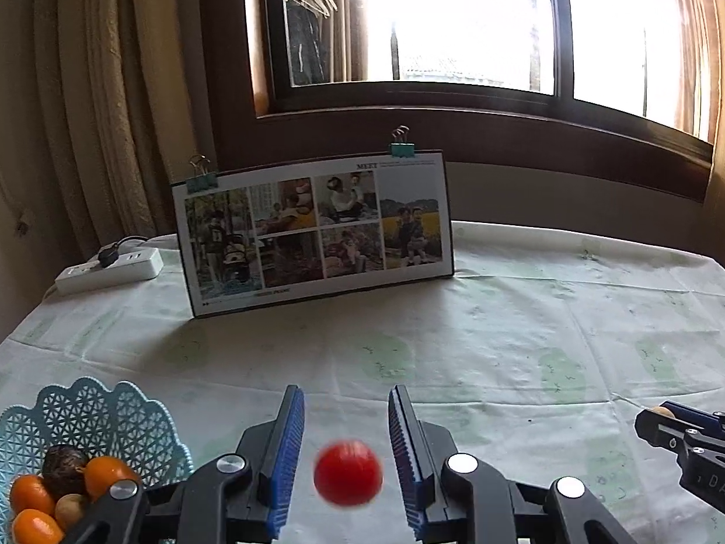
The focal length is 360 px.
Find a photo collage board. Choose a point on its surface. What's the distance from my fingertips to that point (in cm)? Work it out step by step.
Where the fingertips would meet: pixel (343, 401), depth: about 13.1 cm
Photo collage board: pixel (281, 234), depth: about 35.8 cm
Ahead = object depth - fingertip depth = 35.8 - 13.1 = 22.7 cm
Right of the fingertips: about -6.4 cm
Down from the fingertips: about -11.0 cm
Total distance = sqrt(ahead^2 + right^2 + down^2) = sqrt(22.7^2 + (-6.4)^2 + (-11.0)^2) = 26.0 cm
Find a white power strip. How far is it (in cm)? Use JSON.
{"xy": [141, 263], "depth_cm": 44.2}
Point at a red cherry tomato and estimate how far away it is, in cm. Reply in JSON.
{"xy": [348, 474], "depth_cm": 11.1}
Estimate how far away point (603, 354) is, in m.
0.273
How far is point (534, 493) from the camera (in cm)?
7.1
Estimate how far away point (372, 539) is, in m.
0.172
